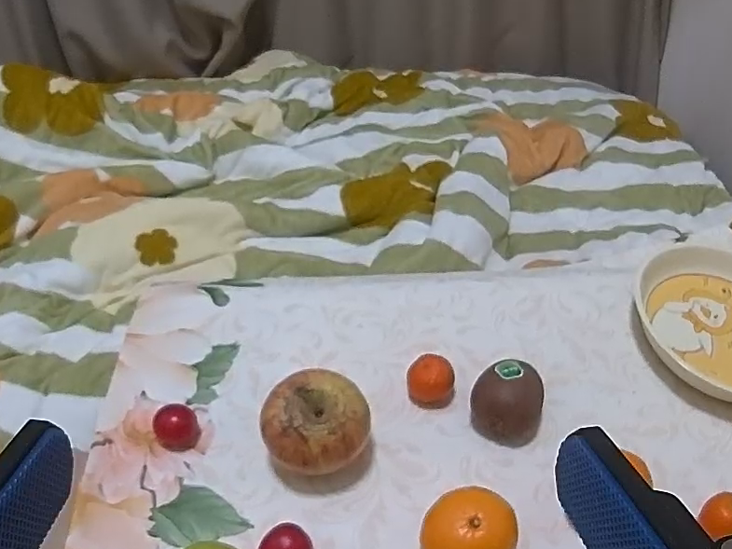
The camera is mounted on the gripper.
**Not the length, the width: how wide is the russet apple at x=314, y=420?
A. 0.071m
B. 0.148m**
A

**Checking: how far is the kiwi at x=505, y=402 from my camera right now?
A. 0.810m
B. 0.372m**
B

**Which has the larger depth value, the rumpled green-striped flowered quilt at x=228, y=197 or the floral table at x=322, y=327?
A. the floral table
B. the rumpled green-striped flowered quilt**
B

